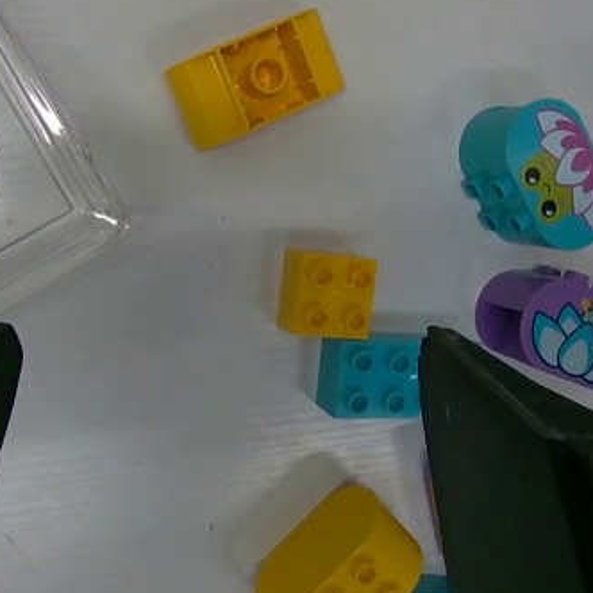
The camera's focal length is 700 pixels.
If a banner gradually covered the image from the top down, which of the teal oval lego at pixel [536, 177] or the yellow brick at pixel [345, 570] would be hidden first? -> The teal oval lego.
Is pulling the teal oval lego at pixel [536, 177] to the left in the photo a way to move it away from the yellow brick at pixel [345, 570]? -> No.
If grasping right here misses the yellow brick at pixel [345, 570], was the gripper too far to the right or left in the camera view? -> Left.
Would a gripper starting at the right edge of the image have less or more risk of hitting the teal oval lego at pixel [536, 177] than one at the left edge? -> More.
